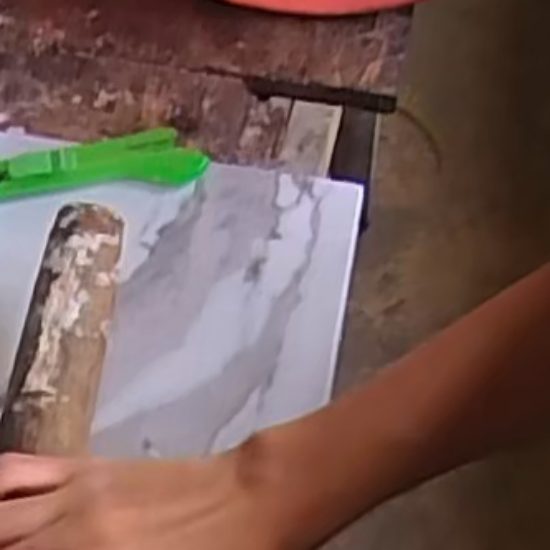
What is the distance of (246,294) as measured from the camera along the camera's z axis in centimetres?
52.1

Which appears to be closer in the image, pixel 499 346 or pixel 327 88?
pixel 499 346

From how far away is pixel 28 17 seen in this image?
2.071 ft

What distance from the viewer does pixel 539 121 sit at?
5.594 ft

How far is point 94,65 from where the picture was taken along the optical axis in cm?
61.0

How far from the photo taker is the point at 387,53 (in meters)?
0.617

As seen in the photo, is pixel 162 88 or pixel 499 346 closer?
pixel 499 346

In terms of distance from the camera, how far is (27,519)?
38.7cm

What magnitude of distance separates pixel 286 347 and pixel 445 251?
1.089 metres

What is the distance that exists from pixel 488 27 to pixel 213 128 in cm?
114.8

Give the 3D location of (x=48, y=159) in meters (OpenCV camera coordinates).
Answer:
(-0.119, -0.060, 0.549)

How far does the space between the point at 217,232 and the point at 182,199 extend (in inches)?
1.12

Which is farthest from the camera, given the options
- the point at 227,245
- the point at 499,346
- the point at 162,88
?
the point at 162,88

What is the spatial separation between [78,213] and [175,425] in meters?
0.104

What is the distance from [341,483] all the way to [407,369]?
0.051 m

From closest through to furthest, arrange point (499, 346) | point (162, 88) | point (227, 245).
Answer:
point (499, 346) < point (227, 245) < point (162, 88)

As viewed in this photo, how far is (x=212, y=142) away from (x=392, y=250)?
101.3 cm

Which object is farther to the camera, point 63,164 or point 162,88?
point 162,88

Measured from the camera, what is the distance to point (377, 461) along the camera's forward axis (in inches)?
16.27

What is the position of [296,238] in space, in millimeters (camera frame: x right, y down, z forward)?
(11, -19, 538)

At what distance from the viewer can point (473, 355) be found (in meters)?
0.421

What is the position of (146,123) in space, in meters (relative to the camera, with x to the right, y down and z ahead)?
(-0.072, -0.085, 0.590)

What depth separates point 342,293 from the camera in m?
0.529
